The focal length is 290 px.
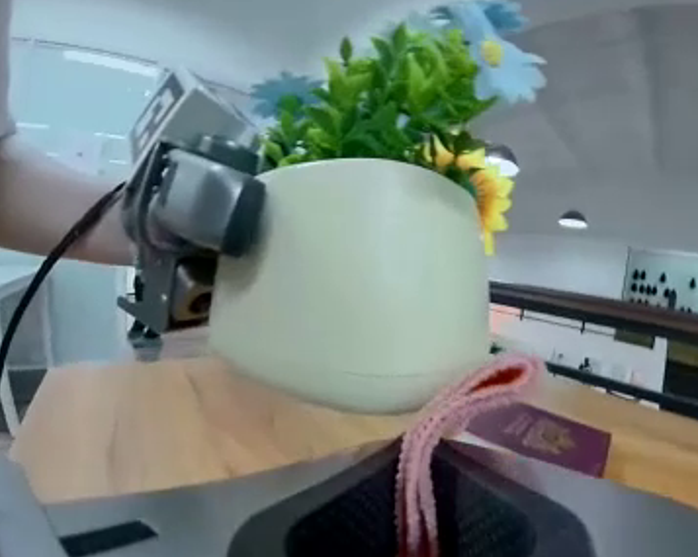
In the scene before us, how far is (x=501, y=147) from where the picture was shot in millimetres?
2494

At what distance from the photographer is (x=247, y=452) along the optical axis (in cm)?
33.5

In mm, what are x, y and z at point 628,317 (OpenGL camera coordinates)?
(699, -92, -533)

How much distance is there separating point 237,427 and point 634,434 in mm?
661

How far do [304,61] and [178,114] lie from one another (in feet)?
9.84

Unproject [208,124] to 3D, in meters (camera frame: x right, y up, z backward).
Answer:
(-0.081, 0.085, -0.156)

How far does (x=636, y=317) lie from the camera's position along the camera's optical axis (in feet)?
1.69

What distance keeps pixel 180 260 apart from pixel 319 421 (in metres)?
0.34

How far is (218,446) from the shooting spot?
0.34 m

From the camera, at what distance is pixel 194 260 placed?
16.7 cm

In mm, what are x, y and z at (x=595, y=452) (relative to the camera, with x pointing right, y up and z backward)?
(294, -219, -247)

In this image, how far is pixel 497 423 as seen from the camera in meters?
0.34

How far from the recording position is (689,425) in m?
0.31

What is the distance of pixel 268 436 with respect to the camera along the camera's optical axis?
1.216ft

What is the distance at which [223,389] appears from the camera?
1.602ft
